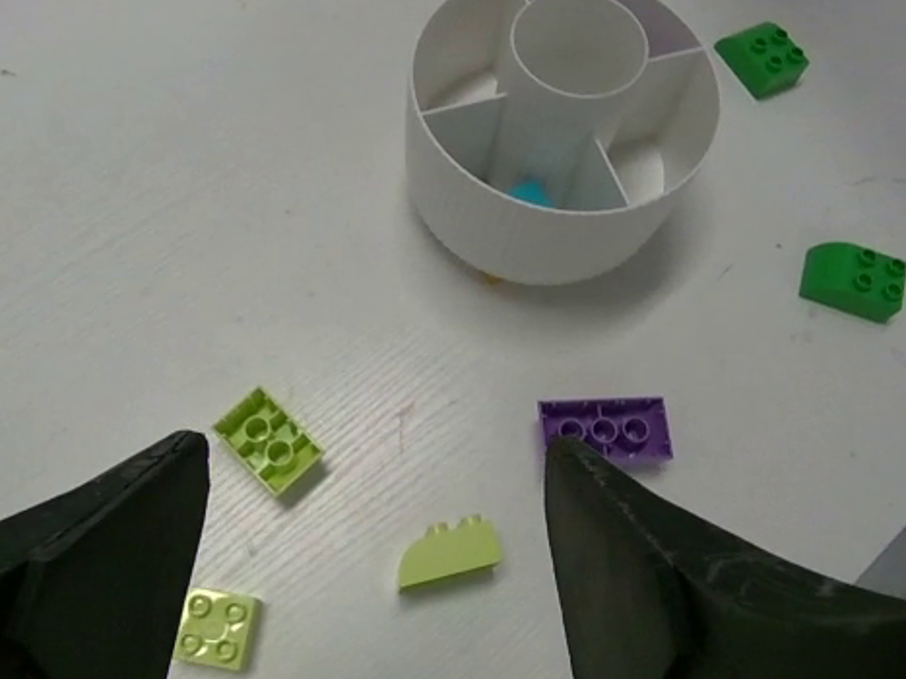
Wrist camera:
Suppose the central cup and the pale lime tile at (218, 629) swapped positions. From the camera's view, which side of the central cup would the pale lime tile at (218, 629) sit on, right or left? right
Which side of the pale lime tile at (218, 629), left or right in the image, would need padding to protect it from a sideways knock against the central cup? right
